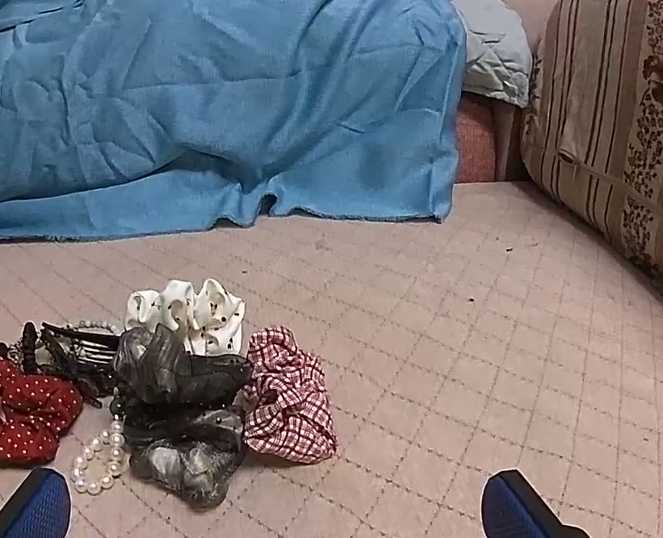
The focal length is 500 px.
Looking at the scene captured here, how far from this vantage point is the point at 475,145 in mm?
702

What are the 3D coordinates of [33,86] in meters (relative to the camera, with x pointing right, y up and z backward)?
(-0.365, 0.245, -0.516)

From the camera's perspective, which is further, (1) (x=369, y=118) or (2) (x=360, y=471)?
(1) (x=369, y=118)

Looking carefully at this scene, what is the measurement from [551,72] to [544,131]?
0.09m

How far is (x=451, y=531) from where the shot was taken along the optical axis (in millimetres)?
237

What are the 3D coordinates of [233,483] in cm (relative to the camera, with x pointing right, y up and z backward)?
(-5.5, -12.4, -26.4)

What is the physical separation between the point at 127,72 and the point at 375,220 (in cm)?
34.4

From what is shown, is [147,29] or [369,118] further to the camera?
[369,118]

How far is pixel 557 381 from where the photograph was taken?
13.50 inches

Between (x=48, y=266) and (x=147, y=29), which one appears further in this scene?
(x=147, y=29)

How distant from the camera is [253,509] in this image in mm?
249

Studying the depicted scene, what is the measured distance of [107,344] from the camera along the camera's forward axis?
0.32 metres

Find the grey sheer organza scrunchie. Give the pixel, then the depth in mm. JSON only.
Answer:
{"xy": [182, 458], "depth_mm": 240}

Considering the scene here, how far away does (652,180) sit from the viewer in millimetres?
457

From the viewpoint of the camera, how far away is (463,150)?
69.4 cm

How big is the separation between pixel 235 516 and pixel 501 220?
1.567ft

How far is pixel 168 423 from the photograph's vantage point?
247mm

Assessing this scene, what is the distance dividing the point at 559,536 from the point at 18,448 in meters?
0.29
